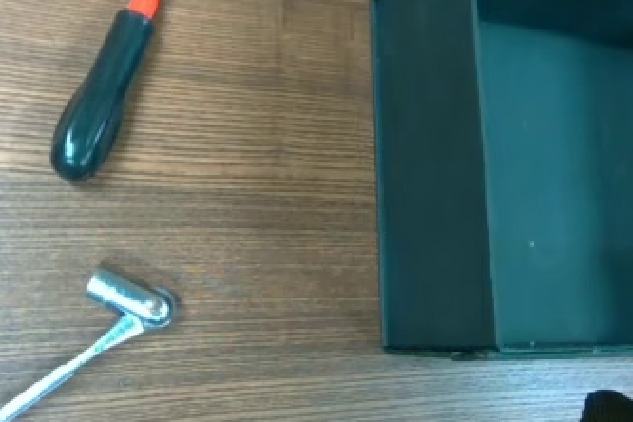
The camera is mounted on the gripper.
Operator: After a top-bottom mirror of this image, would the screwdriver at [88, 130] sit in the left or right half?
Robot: left
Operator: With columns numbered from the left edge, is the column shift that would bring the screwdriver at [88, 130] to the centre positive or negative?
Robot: positive
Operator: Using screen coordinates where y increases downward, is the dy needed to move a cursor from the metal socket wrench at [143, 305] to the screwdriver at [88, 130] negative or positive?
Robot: negative
